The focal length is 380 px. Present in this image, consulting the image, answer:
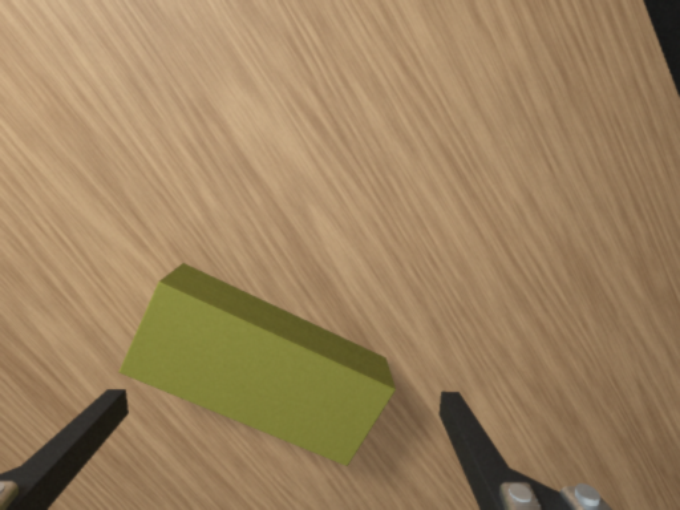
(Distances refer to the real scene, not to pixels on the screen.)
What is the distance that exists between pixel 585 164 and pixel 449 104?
0.265 feet

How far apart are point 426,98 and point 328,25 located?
0.193ft

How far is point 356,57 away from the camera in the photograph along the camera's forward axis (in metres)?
0.18

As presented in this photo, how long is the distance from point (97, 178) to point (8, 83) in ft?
0.18

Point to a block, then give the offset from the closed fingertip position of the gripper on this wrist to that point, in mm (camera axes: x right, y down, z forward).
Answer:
(258, 364), offset (-22, 4, 59)

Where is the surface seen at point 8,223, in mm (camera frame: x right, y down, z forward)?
(-172, -16, 197)

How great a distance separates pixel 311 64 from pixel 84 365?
0.21 metres

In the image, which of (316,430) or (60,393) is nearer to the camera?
(316,430)

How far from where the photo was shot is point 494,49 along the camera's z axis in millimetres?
186

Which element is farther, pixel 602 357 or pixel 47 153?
pixel 602 357

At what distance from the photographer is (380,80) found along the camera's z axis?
188 millimetres

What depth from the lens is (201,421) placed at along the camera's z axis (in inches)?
9.11

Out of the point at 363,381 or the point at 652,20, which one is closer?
the point at 363,381

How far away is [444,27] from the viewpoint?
18.3 centimetres

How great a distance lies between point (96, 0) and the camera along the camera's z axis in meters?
0.17

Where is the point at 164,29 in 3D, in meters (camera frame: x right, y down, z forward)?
(-0.083, -0.106, 0.178)

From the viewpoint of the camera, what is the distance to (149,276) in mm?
208

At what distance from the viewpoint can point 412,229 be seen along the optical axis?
0.679 ft
